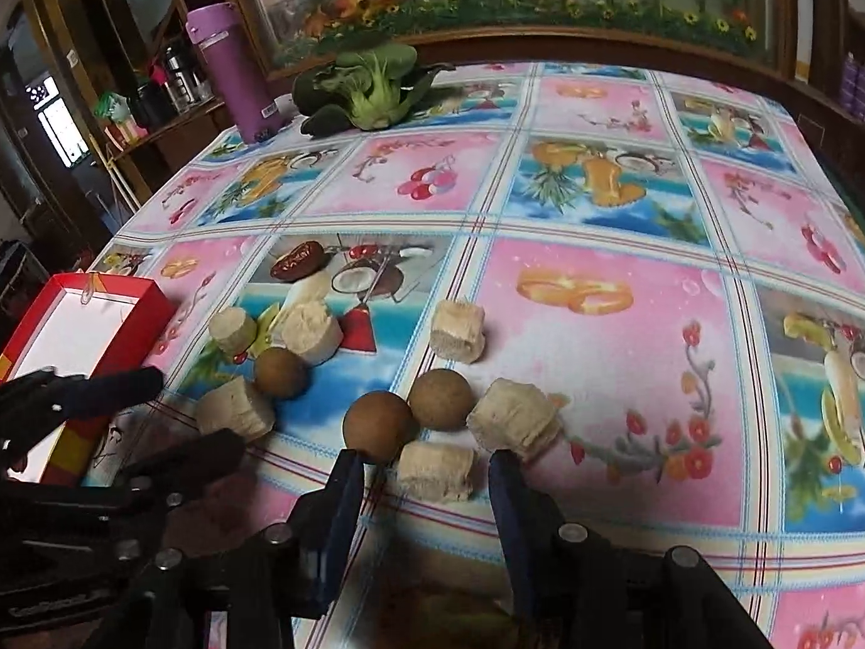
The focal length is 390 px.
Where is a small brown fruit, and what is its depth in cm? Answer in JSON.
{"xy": [442, 398], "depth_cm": 12.2}
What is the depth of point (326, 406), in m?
0.150
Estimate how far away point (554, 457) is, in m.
0.120
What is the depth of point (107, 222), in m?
2.492
